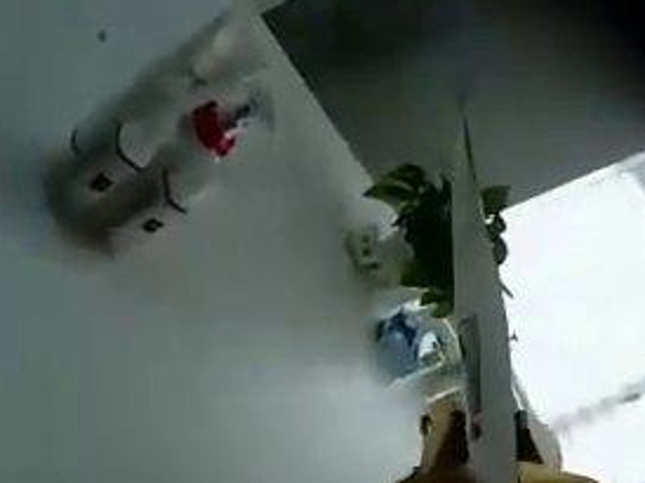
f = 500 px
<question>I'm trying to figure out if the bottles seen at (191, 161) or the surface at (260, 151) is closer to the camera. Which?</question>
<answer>the bottles seen at (191, 161)</answer>
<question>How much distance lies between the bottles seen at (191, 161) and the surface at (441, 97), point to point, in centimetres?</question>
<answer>about 268.9 centimetres</answer>
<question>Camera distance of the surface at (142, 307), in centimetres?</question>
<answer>about 39.4 centimetres</answer>
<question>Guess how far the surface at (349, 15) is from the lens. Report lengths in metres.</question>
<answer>about 3.247 metres</answer>
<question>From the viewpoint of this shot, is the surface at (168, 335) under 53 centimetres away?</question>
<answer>yes</answer>
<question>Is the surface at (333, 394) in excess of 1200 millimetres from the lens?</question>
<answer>no</answer>
